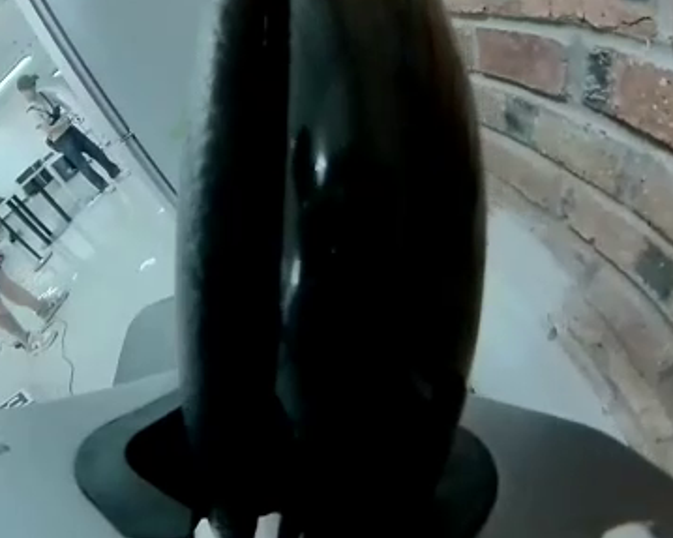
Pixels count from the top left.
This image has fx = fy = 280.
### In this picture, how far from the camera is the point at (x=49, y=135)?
6.0ft

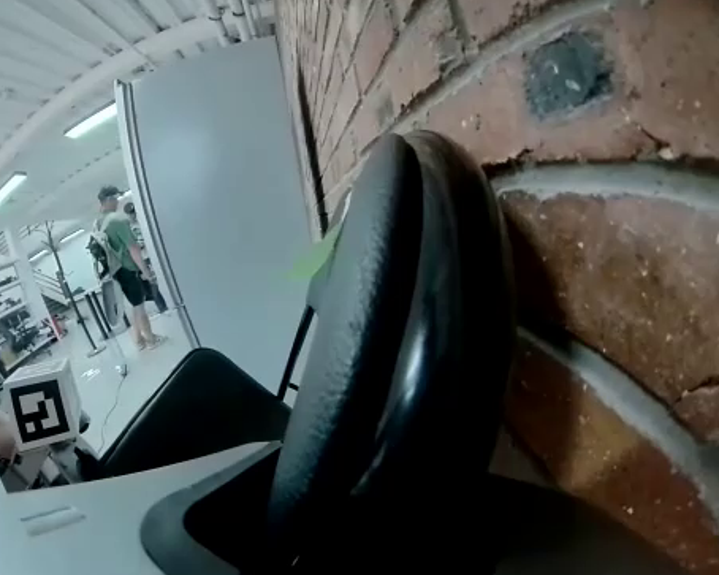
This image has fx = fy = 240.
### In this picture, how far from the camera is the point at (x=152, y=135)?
1.7ft

